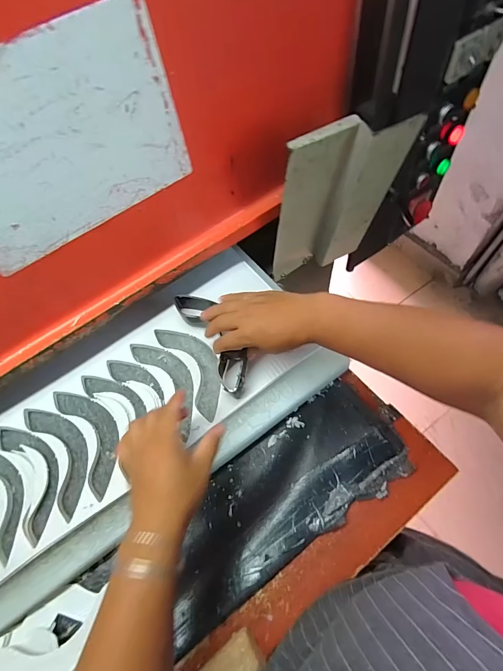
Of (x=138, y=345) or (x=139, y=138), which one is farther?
(x=138, y=345)

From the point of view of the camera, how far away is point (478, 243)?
148.3 cm

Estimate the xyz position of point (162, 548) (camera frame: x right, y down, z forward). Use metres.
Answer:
(-0.078, 0.187, 0.300)

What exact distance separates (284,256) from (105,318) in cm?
32.0

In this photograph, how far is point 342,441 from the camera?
0.46 meters

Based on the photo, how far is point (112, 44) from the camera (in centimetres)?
29.4

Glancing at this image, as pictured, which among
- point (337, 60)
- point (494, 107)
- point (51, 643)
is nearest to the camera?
point (51, 643)

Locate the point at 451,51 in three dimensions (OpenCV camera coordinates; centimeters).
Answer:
(27.2, -38.6, 46.5)

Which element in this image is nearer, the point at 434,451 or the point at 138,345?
the point at 434,451

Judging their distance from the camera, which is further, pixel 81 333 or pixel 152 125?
pixel 81 333

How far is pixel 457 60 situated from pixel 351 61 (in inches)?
6.64

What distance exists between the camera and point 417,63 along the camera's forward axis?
44.6cm

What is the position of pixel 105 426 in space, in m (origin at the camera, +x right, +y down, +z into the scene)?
(-0.205, 0.128, 0.481)

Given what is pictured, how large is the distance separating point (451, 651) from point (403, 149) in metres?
0.51

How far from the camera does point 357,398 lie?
0.49m

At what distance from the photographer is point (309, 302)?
1.287 ft

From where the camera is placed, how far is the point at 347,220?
564mm

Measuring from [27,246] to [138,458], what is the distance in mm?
256

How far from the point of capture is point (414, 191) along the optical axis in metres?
0.67

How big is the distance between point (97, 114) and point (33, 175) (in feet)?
0.28

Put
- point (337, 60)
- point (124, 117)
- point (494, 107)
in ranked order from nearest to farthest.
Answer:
point (124, 117) → point (337, 60) → point (494, 107)

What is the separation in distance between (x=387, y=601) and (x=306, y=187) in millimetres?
457

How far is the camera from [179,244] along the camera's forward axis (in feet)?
1.78
